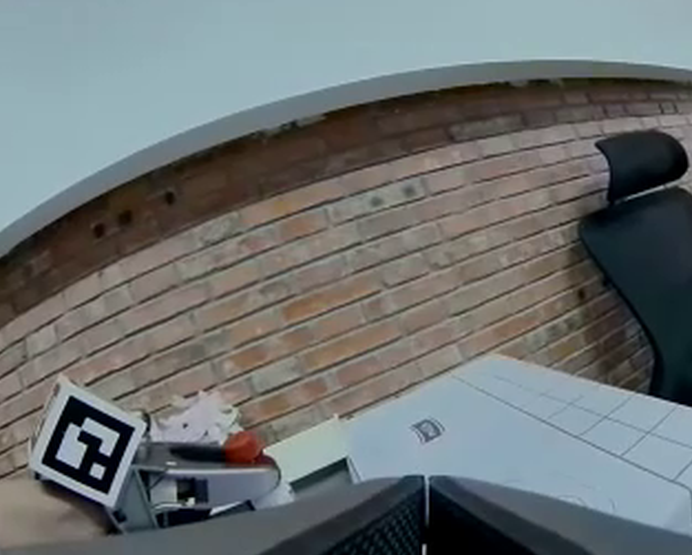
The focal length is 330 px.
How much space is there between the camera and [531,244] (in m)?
0.810

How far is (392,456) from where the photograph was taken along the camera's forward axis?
1.598 ft

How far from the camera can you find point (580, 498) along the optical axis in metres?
0.226

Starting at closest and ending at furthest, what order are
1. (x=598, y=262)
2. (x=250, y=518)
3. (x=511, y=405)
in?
(x=250, y=518)
(x=511, y=405)
(x=598, y=262)

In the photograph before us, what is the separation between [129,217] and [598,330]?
129.0 centimetres

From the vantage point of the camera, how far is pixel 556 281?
803 mm

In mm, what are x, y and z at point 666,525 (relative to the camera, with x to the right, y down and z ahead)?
(255, 202, 149)

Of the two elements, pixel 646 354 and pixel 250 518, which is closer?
pixel 250 518

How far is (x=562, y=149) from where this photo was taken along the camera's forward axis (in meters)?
0.844

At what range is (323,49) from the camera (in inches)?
26.83

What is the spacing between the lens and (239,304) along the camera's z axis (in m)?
0.765

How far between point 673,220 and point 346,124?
98.8cm

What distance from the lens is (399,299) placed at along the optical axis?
78.1 cm

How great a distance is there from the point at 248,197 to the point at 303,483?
0.617 metres

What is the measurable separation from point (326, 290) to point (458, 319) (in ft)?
1.080

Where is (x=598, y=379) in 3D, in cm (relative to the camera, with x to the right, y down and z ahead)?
(74.1, 29.4, 78.1)

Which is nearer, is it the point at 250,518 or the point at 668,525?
the point at 250,518

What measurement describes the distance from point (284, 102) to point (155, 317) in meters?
0.548

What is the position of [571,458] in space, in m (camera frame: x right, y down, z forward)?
(0.249, 0.204, 0.286)

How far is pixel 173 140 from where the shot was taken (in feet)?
2.180

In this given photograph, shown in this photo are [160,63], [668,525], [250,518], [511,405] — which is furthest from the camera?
[160,63]

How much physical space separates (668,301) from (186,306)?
1.225 meters

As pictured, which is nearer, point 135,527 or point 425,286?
point 135,527
